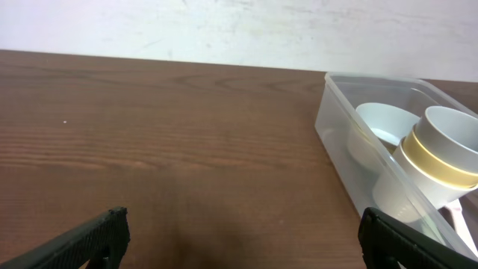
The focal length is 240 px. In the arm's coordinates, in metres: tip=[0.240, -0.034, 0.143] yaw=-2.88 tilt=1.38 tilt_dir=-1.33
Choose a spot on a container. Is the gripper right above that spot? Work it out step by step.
Container: pixel (336, 127)
Spot straight below the gripper: below the picture
Error right in the picture: about 0.151 m
Error up in the picture: about 0.227 m
Picture right, in the arm's axes = (cos(yaw), sin(yaw)) = (cos(-2.88), sin(-2.88)) = (-0.966, -0.259)
Picture up, in the arm's axes = (-sin(yaw), cos(yaw)) = (0.259, -0.966)
Move = error right * picture right + error up * picture up = 0.151 * (-0.966, -0.259) + 0.227 * (0.259, -0.966) = (-0.087, -0.258) m
Goal = tip + move = (0.240, -0.034) + (-0.087, -0.258) = (0.153, -0.292) m
Distance to move = sqrt((-0.087)^2 + (-0.258)^2) = 0.272 m
Lined up (within 0.02 m)? 0.272 >= 0.02, so no
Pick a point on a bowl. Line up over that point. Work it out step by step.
Bowl: pixel (385, 125)
Spot straight below the gripper: below the picture
Error right in the picture: about 0.252 m
Error up in the picture: about 0.270 m
Picture right, in the arm's axes = (cos(yaw), sin(yaw)) = (cos(-2.88), sin(-2.88)) = (-0.966, -0.259)
Picture up, in the arm's axes = (-sin(yaw), cos(yaw)) = (0.259, -0.966)
Move = error right * picture right + error up * picture up = 0.252 * (-0.966, -0.259) + 0.270 * (0.259, -0.966) = (-0.174, -0.326) m
Goal = tip + move = (0.240, -0.034) + (-0.174, -0.326) = (0.066, -0.360) m
Distance to move = sqrt((-0.174)^2 + (-0.326)^2) = 0.370 m
Lined up before the move (within 0.02 m)? 0.370 >= 0.02, so no
